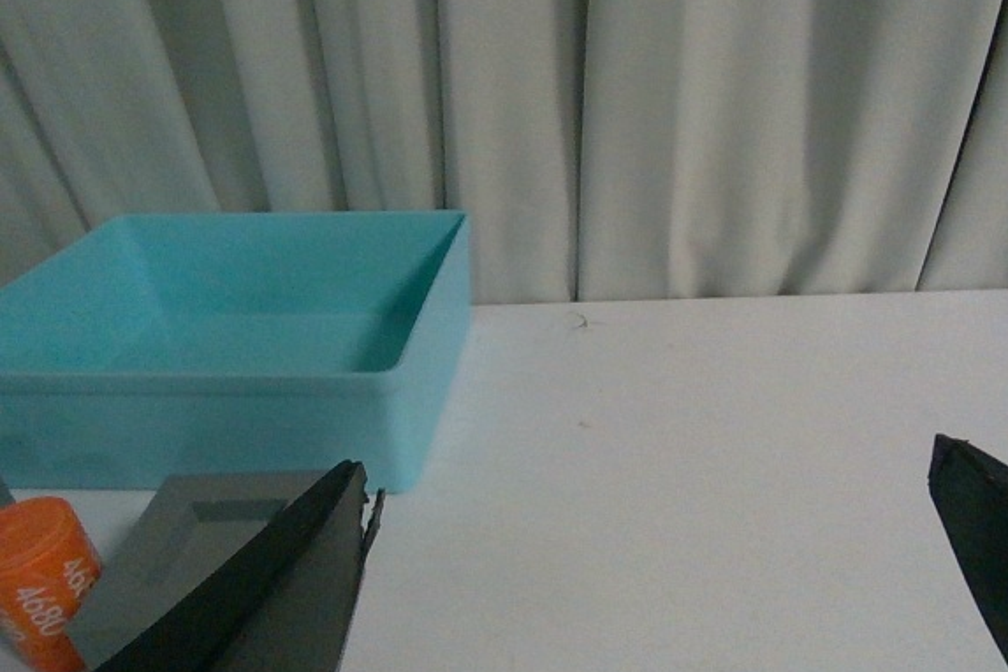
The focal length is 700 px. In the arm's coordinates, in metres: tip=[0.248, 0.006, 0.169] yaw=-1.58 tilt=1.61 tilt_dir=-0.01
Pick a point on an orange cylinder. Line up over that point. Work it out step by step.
Orange cylinder: pixel (48, 560)
Spot straight below the gripper: below the picture
Offset right in the picture ≈ -0.253 m
Offset up in the picture ≈ 0.152 m
Picture right, in the arm's axes = (cos(yaw), sin(yaw)) = (cos(-1.58), sin(-1.58)) = (-0.009, -1.000)
Picture up, in the arm's axes = (-sin(yaw), cos(yaw)) = (1.000, -0.009)
Move = offset right × picture right + offset up × picture up = -0.253 × (-0.009, -1.000) + 0.152 × (1.000, -0.009) = (0.154, 0.252) m
New position = tip + move = (0.248, 0.006) + (0.154, 0.252) = (0.402, 0.258) m
Distance to move = √(0.154² + 0.252²) = 0.295 m
Lined up to begin with (within 0.02 m)? 0.295 ≥ 0.02, so no
